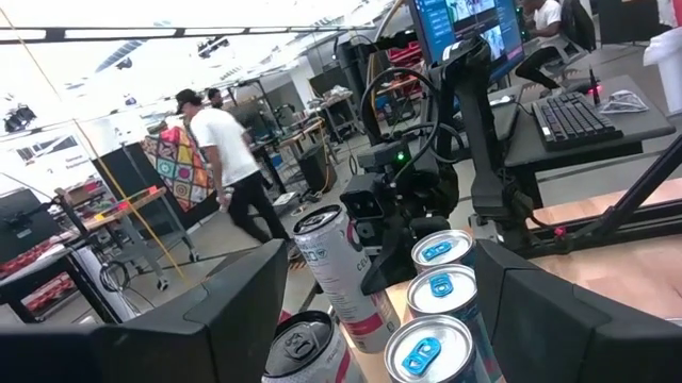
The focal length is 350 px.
[INFO] more distant of the spot at [223, 284] / the spot at [526, 157]: the spot at [526, 157]
[INFO] the spot at [583, 172] vs the spot at [569, 66] closest: the spot at [583, 172]
[INFO] nearer the camera, the spot at [269, 129] or the spot at [471, 73]: the spot at [471, 73]
